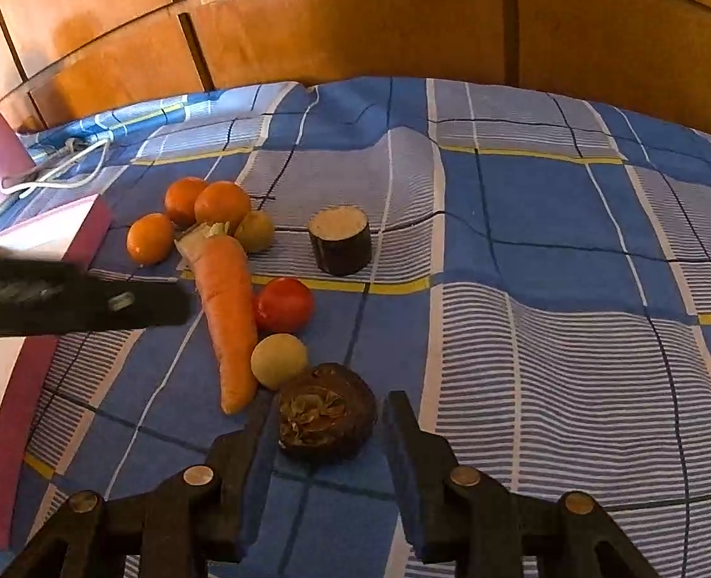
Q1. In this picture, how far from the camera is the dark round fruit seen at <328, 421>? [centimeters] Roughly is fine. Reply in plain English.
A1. The camera is 14 cm from the dark round fruit seen at <328, 421>.

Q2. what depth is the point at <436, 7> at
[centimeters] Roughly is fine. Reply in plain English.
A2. Roughly 34 cm.

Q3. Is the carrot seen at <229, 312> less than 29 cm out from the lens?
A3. Yes

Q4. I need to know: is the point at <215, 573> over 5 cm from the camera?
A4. Yes

